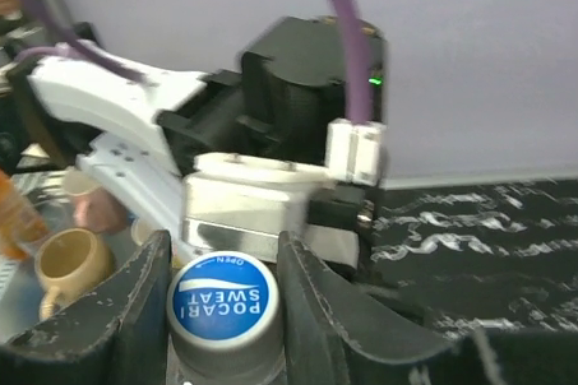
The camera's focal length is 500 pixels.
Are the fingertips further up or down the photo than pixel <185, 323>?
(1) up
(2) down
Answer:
(1)
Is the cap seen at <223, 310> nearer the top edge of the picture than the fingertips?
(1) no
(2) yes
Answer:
(1)
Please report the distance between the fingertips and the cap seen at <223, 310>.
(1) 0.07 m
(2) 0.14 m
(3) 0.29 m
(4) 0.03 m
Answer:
(4)
